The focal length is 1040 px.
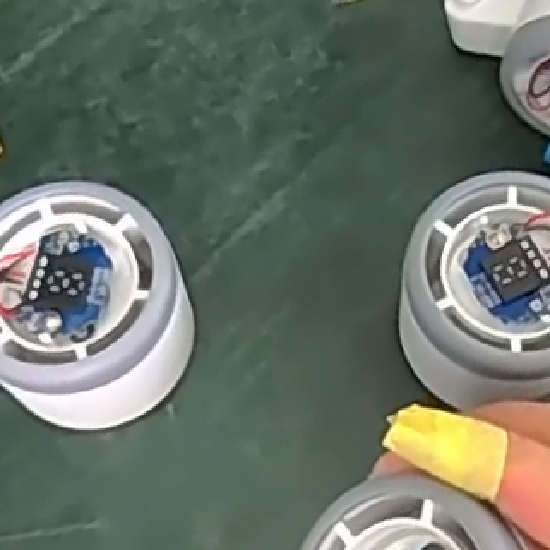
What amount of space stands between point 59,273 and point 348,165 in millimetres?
109

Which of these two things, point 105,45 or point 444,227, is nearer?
point 444,227

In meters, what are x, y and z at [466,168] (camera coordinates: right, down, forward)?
(0.064, -0.036, 0.345)

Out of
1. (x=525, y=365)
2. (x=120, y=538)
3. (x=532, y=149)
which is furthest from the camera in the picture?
(x=532, y=149)

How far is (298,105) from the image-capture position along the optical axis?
1.182 feet

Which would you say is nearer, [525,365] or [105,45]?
[525,365]

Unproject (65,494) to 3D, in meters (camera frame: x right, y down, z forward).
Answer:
(-0.061, 0.064, 0.316)

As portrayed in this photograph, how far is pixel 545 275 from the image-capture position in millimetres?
281

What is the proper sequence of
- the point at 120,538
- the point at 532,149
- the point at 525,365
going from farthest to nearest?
the point at 532,149 → the point at 120,538 → the point at 525,365

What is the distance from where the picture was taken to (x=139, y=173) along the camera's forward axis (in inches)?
13.93

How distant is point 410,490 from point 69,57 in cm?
21.4

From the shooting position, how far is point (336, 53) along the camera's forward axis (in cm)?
36.8

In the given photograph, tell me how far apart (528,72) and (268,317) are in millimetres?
115

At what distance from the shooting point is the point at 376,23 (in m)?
0.37

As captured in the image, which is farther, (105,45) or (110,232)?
(105,45)

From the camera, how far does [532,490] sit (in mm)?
216

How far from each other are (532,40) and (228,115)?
0.349 ft

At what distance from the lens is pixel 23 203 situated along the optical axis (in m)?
0.30

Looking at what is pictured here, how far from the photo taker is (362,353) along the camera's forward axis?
32.2 cm

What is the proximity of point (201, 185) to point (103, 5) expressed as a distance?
0.270ft

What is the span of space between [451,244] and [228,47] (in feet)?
0.42

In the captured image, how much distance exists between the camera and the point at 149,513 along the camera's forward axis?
313 mm

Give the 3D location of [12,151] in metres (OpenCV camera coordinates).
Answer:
(-0.088, -0.042, 0.359)
